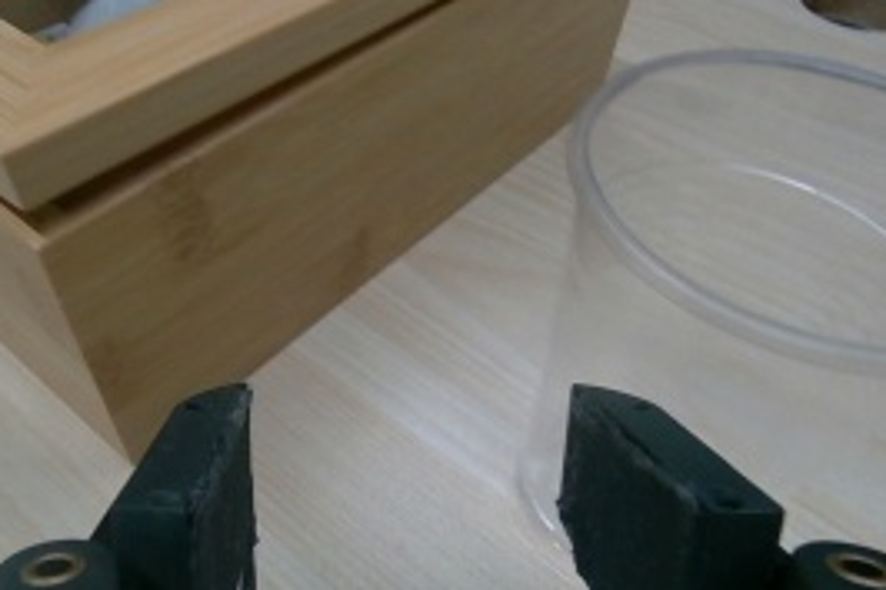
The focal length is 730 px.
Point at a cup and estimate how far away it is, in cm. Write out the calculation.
Location: (811, 265)
Opposite edges: (786, 55), (786, 488)
Span in the image = 488 - 55 = 433 px
Actual span ≈ 7.4 cm
Depth = focal length · actual span / span in the image = 730 · 7.4 / 433 = 12.5 cm
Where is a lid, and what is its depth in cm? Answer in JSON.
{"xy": [38, 111], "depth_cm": 11.7}
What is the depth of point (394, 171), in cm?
19.9
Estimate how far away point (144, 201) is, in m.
0.136
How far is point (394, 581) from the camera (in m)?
0.165
